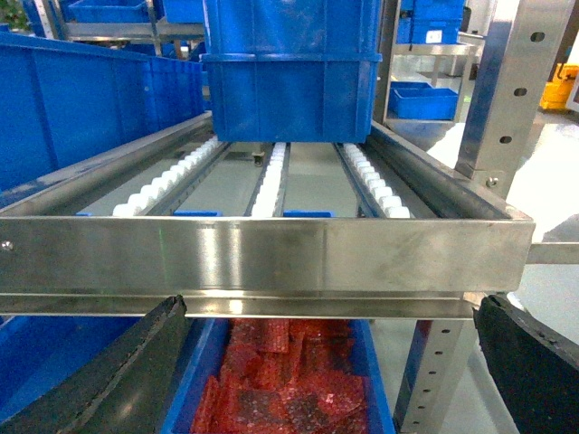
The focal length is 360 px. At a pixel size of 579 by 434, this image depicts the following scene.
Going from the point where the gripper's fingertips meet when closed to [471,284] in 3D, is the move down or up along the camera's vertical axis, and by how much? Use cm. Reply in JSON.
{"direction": "down", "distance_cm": 2.8}

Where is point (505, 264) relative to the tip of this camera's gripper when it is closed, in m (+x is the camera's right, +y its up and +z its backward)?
(0.168, -0.010, -0.204)

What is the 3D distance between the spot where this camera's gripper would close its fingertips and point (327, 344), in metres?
0.847

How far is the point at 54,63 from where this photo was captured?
0.462 meters

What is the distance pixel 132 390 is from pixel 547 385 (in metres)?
0.085

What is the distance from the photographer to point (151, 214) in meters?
0.371

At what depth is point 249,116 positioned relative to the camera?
0.726m

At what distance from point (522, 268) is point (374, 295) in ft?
0.410

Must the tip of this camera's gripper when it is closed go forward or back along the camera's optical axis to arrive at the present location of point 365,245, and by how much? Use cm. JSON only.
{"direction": "forward", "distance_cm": 19.8}

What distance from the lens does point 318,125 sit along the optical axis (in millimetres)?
728

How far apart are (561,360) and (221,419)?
26.95 inches

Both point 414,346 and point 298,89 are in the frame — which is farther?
point 298,89

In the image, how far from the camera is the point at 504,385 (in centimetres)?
8.8

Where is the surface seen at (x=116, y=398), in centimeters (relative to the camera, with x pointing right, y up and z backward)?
(-3.4, -3.3, -6.8)

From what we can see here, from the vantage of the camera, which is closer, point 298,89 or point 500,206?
point 500,206

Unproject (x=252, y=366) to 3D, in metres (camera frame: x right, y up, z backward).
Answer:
(-0.095, -0.314, -0.806)

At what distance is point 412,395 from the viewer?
1.957 ft

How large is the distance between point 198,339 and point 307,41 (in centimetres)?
58.7

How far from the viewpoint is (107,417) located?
0.066 metres

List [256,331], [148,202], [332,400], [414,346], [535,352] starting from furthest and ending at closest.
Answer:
[256,331] → [332,400] → [414,346] → [148,202] → [535,352]

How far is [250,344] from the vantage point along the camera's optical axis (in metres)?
0.877

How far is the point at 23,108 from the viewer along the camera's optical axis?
16.72 inches

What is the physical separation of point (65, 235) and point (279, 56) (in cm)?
50.7

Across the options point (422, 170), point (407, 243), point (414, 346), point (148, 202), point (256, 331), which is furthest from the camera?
point (256, 331)

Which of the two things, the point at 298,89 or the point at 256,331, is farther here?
the point at 256,331

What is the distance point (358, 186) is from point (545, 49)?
0.287 meters

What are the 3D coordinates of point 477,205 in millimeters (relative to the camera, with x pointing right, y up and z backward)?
(174, 19, -348)
